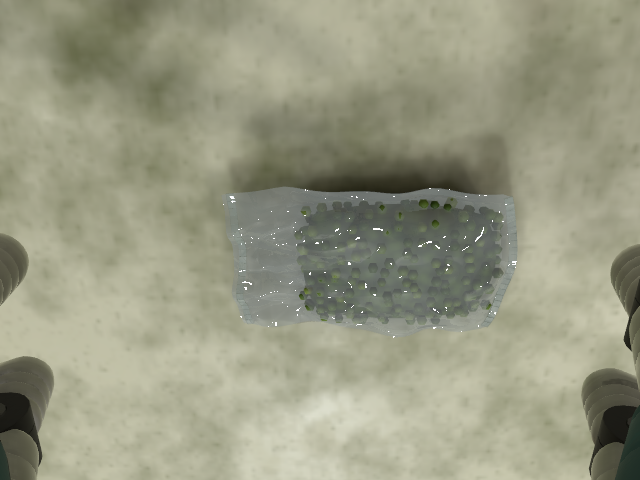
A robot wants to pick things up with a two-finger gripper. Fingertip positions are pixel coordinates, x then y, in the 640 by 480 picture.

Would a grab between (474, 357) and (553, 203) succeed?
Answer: No

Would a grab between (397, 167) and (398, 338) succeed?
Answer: Yes

